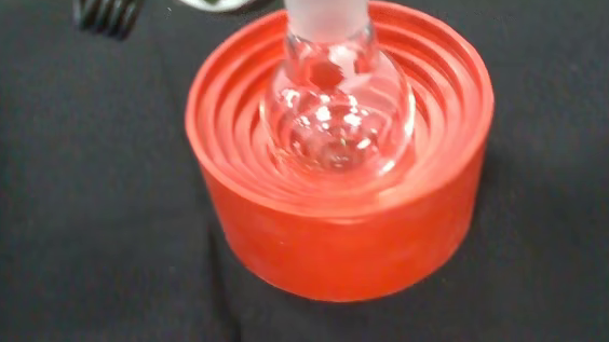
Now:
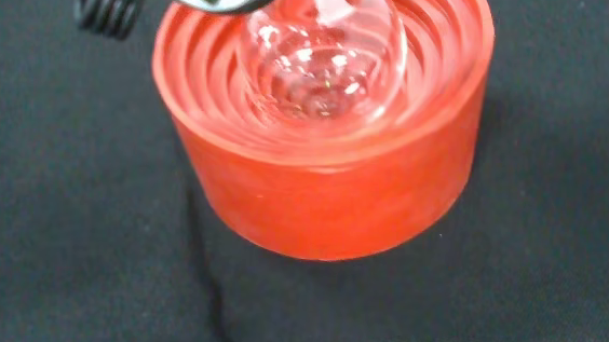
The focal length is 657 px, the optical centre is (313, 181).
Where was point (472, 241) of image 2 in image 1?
[472, 286]
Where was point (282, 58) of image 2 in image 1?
[302, 118]
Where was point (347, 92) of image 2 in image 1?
[359, 147]
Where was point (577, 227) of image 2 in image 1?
[568, 274]
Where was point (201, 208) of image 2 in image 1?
[221, 250]
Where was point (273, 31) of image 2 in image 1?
[294, 95]
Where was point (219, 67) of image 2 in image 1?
[243, 123]
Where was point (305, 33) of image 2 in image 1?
[324, 97]
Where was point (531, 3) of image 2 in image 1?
[526, 65]
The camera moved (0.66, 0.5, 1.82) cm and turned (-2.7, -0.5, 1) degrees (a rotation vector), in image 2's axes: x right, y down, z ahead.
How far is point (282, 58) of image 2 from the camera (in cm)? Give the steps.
In image 1: (302, 118)
Lens distortion: small
Corrected for the turn = (302, 118) rotated by (2.7, 0.5, -1) degrees = (306, 87)
Parallax in y = 87 - 58 = 29 px
Pixels from centre = 87 - 181 = -94 px
Depth = (focal length * move down - pixels from centre * move ahead) / parallax = (657 * 0.5 - (-94) * 1.82) / 29 = (328.5 - (-171.08)) / 29 = 499.58 / 29 = 17.2 cm
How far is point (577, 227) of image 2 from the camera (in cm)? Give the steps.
In image 1: (568, 274)
Lens distortion: small
Corrected for the turn = (568, 274) rotated by (2.7, 0.5, -1) degrees = (575, 238)
Parallax in y = 238 - 227 = 11 px
Pixels from centre = 238 - 181 = 57 px
Depth = (focal length * move down - pixels from centre * move ahead) / parallax = (657 * 0.5 - 57 * 1.82) / 11 = (328.5 - 103.74) / 11 = 224.76 / 11 = 20.4 cm
